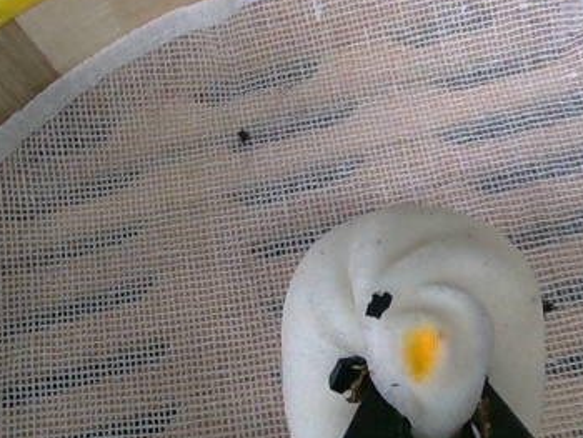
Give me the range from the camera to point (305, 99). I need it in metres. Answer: 0.15 m
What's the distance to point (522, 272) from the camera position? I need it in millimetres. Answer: 97 mm
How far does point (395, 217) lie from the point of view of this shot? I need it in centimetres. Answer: 10 cm
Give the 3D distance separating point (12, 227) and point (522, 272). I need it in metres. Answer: 0.11 m
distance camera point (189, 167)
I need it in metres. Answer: 0.15 m
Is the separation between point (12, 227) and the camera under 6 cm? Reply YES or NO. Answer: NO
